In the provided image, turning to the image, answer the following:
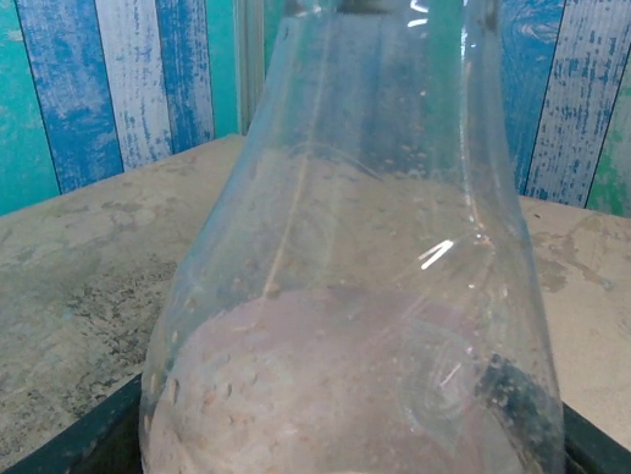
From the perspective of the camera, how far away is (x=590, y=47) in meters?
0.562

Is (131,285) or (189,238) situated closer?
(131,285)

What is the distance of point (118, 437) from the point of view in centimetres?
6.7

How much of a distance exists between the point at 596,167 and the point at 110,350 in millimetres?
608

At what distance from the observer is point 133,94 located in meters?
0.650

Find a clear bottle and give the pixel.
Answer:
[350,230]

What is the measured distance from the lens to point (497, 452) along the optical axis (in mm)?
67

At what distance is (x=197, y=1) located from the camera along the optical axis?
70.2 cm

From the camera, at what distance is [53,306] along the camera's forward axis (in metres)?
0.383

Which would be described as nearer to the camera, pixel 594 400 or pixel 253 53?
pixel 594 400

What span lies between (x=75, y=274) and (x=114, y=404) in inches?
15.67

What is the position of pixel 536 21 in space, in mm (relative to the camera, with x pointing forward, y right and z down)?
(581, 279, -272)

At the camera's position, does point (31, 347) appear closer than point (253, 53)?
Yes

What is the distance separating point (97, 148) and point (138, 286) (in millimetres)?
296

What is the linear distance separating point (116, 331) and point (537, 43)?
584 mm

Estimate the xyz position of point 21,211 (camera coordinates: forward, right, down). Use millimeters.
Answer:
(531, -326, -28)

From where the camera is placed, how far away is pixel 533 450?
6.8 centimetres

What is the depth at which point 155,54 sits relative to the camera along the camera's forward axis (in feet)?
2.178
